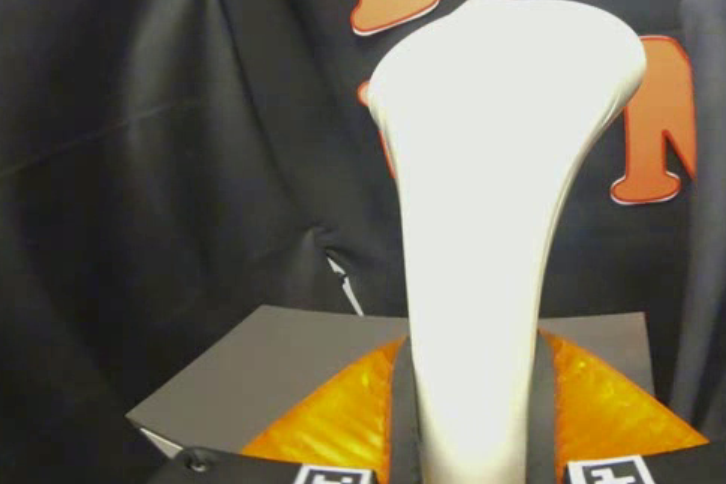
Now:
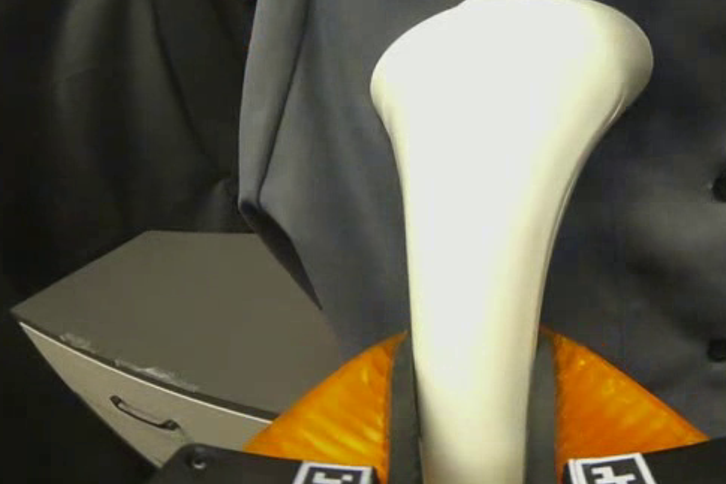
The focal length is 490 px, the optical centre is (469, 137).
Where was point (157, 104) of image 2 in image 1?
[242, 146]
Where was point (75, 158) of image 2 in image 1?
[153, 211]
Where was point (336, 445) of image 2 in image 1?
on the gripper
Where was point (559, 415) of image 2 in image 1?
on the gripper
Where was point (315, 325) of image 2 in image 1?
hidden
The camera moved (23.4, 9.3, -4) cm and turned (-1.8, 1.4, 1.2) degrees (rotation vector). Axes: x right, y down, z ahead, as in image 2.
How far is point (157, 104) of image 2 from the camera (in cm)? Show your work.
Match in image 1: (242, 146)
Lens distortion: too large to triangulate
Estimated depth ≈ 100.2 cm
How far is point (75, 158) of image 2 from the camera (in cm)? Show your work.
Match in image 1: (153, 211)
Lens distortion: too large to triangulate
Estimated depth ≈ 78.3 cm
